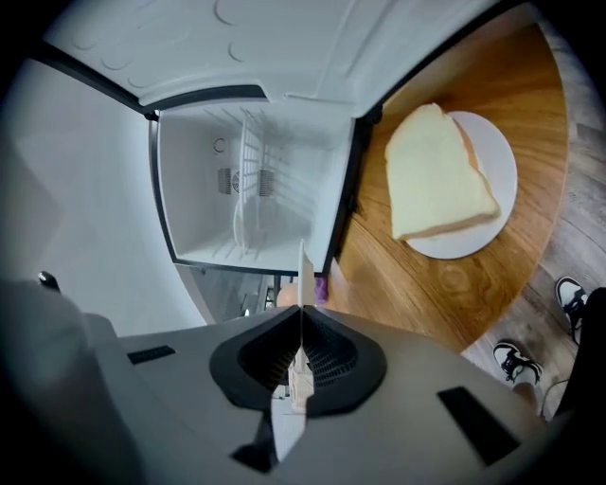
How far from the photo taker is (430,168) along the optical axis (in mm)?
99

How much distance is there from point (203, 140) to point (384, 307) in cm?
60.9

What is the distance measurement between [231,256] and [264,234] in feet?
0.51

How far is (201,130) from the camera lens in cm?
30.4

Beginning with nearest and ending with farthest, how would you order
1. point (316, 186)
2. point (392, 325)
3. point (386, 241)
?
point (392, 325)
point (386, 241)
point (316, 186)

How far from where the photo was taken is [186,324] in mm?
1978

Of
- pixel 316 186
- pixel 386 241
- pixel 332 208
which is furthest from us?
pixel 316 186

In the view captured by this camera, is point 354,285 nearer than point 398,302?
No

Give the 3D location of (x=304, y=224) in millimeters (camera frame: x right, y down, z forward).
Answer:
(0, -51, 533)

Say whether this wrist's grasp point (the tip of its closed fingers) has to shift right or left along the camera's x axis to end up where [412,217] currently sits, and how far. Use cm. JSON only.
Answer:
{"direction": "right", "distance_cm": 11.6}

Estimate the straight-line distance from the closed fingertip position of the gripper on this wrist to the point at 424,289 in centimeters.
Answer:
14.1

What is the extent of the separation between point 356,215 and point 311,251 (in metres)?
0.20

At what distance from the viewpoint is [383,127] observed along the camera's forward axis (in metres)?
0.21

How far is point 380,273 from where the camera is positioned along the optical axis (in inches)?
8.29

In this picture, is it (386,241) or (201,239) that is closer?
(386,241)

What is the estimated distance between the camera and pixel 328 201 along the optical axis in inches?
13.78

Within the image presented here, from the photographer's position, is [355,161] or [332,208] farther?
[332,208]

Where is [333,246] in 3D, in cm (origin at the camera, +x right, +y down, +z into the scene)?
(7.2, 2.0, 34.7)

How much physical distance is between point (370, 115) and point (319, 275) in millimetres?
387

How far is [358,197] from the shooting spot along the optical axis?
304 millimetres

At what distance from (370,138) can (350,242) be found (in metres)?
0.23

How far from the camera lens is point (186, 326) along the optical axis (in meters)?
2.02

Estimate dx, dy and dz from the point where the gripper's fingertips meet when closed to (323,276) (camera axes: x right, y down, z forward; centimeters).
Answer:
(6.0, 5.1, 28.1)

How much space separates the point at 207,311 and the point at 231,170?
2.53m

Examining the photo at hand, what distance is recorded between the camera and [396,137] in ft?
0.45

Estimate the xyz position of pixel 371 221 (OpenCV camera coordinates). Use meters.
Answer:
(0.124, -0.032, 0.250)

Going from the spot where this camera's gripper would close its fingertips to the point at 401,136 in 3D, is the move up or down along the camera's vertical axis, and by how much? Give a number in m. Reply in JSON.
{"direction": "up", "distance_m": 0.173}
